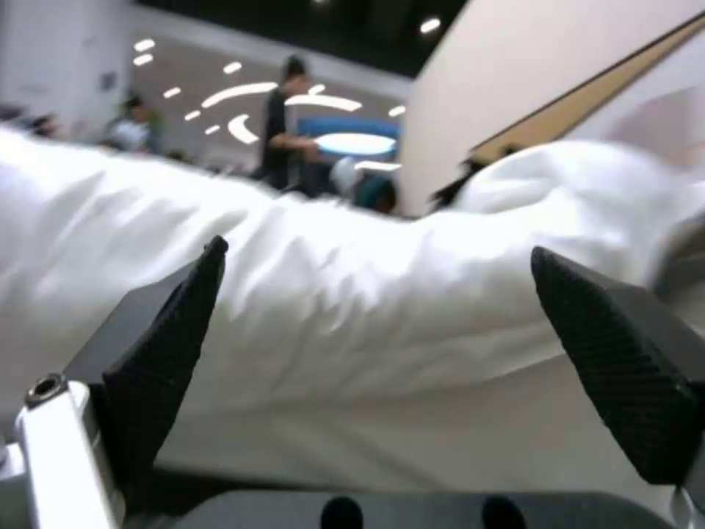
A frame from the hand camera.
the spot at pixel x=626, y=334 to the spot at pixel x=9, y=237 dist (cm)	42
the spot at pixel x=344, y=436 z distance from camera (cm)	36
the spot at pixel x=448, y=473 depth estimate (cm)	38
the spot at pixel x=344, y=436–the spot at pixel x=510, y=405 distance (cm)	18
